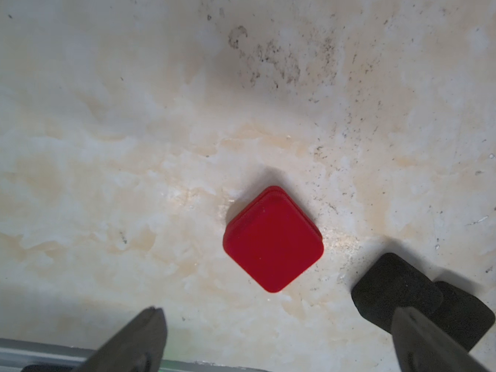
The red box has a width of 55 mm.
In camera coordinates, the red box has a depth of 165 mm.
